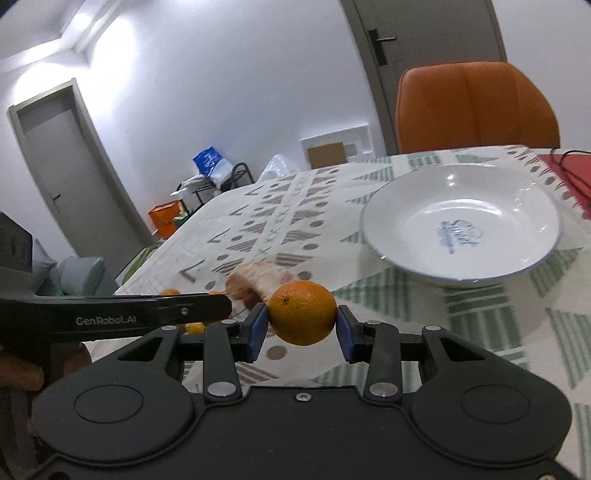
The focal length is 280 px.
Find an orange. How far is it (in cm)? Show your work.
Pixel: (302, 309)
Endpoints: (298, 281), (307, 345)
Apparent size = √((307 - 298)² + (345 - 281)²) = 65 px
Physical size ≈ 3.1 cm
Depth = focal length · physical size / apparent size = 280 · 3.1 / 65 = 13.4 cm
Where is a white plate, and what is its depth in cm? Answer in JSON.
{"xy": [460, 225], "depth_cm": 25.8}
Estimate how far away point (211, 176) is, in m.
1.823
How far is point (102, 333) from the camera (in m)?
0.095
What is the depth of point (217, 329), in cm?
8.7
